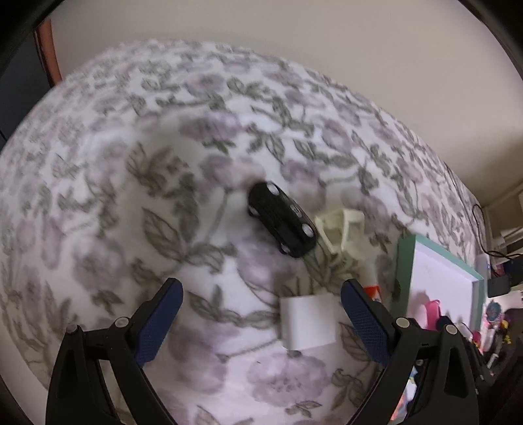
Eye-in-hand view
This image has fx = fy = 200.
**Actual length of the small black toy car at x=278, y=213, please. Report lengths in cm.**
7.0cm

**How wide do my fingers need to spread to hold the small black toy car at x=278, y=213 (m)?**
0.034m

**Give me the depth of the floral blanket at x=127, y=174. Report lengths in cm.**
17.3cm

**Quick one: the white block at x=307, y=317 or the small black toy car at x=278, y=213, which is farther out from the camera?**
The small black toy car

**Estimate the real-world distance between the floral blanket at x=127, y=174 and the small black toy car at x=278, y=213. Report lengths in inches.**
6.3in

